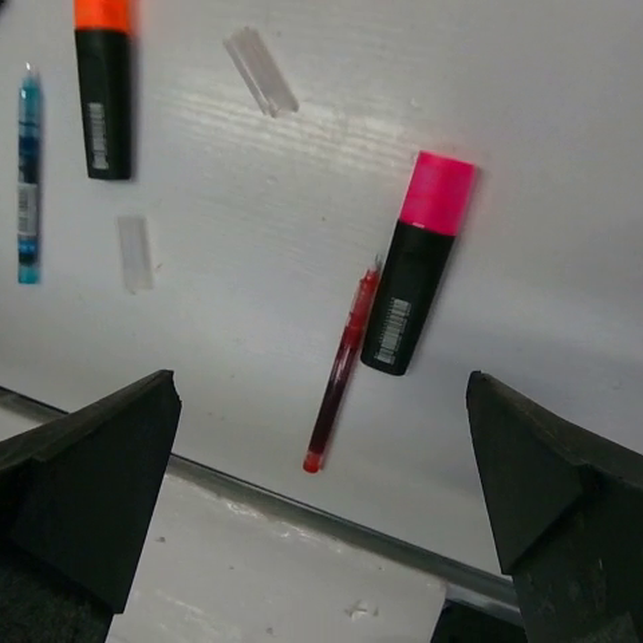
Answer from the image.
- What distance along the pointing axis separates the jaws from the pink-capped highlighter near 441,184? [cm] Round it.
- 11 cm
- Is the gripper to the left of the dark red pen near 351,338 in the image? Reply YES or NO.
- YES
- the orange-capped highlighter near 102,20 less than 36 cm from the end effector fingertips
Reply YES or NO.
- YES
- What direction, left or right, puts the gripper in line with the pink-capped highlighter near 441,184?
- right
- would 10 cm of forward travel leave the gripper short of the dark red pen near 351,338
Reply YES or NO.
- NO
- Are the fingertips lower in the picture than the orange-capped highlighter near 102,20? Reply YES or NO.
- YES
